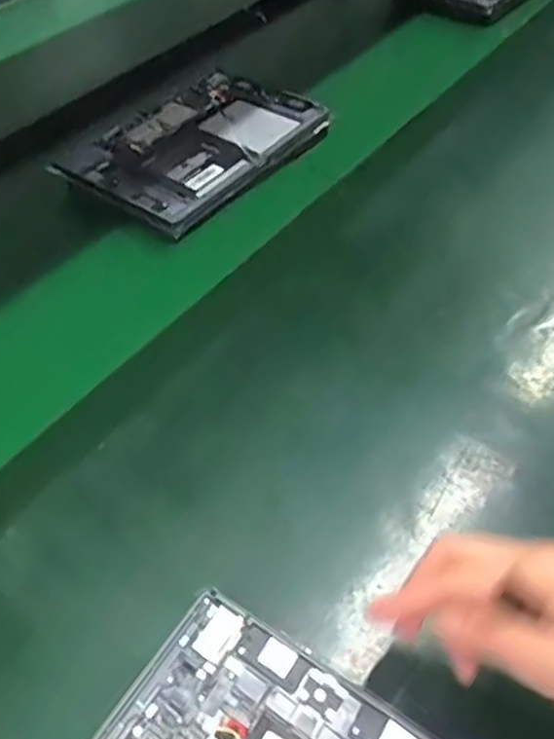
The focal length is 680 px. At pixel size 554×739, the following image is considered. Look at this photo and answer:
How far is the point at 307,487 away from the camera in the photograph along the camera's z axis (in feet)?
1.489

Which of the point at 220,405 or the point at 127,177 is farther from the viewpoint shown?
the point at 127,177

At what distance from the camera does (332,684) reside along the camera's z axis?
0.364 meters

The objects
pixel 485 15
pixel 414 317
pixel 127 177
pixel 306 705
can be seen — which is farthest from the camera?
pixel 485 15

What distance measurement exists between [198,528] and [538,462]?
0.236 metres

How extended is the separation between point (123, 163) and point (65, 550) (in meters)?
0.405

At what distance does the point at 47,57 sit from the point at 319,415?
1229 millimetres

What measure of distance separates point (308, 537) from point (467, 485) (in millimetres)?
116

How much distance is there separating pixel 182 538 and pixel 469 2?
0.853 meters

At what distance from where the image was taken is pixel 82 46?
4.513ft

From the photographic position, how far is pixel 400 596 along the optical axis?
32.7 centimetres

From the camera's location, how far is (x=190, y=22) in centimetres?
135.6

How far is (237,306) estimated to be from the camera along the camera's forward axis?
0.544 metres

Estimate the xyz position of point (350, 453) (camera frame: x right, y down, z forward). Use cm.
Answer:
(5.0, 5.8, 48.0)

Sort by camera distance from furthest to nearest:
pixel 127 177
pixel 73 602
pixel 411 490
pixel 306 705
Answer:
pixel 127 177, pixel 411 490, pixel 73 602, pixel 306 705

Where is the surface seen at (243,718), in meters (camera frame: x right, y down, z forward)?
(-0.017, 0.179, 0.352)

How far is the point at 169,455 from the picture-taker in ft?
1.505

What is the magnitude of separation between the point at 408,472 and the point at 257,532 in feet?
0.375

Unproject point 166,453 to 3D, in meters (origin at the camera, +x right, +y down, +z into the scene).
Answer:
(-0.075, 0.057, 0.460)

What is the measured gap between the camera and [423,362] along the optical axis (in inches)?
21.15

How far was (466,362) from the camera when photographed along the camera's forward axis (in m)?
0.535

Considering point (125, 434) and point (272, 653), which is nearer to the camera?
point (272, 653)

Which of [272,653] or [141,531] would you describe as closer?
[272,653]
